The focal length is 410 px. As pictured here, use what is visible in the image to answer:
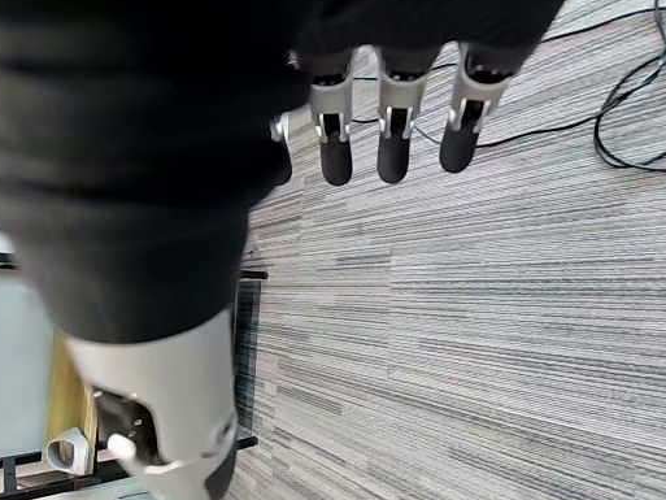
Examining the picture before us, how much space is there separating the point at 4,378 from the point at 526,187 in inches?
53.84

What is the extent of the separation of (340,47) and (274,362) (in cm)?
122.5

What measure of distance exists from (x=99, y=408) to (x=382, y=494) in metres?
0.959

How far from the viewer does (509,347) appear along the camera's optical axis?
71.2 cm

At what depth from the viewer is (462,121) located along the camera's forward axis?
0.477 feet

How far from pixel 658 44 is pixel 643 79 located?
0.159 ft

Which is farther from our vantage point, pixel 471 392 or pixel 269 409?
pixel 269 409

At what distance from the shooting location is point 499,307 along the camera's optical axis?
0.734 m

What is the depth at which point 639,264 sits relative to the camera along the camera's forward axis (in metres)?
0.587

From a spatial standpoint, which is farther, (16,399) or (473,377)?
(16,399)

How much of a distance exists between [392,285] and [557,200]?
367mm

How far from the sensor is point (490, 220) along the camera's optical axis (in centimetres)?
76.4

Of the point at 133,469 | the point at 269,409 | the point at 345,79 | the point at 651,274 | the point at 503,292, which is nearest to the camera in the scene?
the point at 133,469

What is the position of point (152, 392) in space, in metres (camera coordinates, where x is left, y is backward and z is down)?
(0.030, -0.066, 0.024)

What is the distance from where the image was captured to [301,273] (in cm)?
117.2

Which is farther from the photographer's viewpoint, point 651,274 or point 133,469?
point 651,274

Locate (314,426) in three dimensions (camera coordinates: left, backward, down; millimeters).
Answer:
(47, -1053, 462)

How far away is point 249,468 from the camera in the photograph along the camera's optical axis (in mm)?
1262

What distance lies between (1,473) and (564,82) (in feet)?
5.126

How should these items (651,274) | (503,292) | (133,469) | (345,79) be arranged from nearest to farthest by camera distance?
(133,469), (345,79), (651,274), (503,292)

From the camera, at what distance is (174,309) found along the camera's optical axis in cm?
5.9

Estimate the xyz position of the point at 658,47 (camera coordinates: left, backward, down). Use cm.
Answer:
(-44.9, -59.0, -27.9)

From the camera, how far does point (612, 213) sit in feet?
2.025
